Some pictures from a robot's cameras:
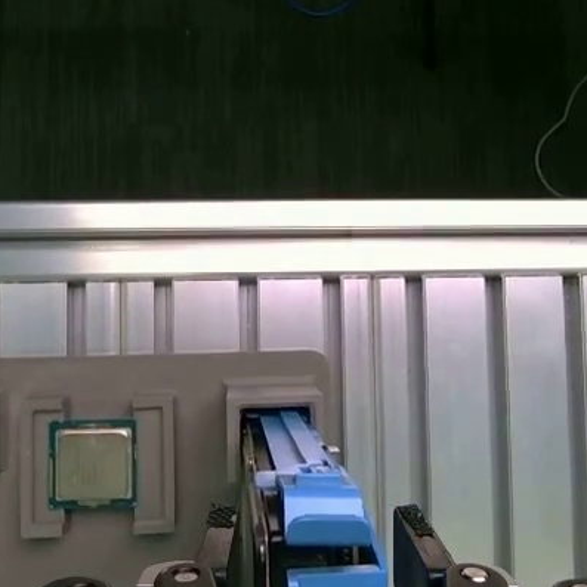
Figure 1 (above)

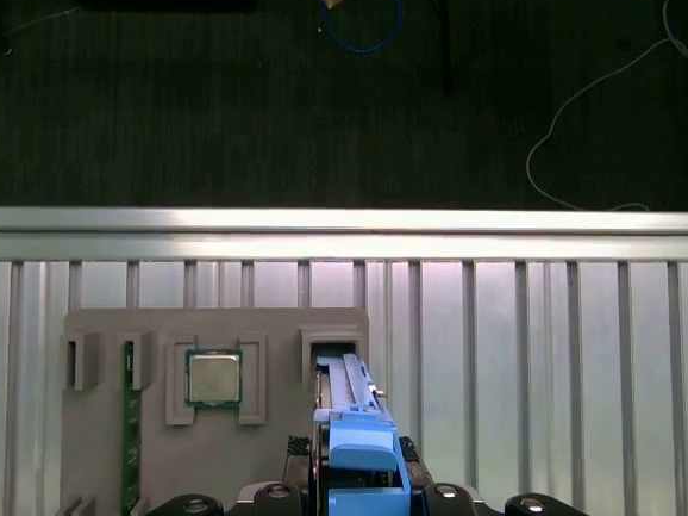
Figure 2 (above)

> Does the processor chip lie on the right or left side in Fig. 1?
left
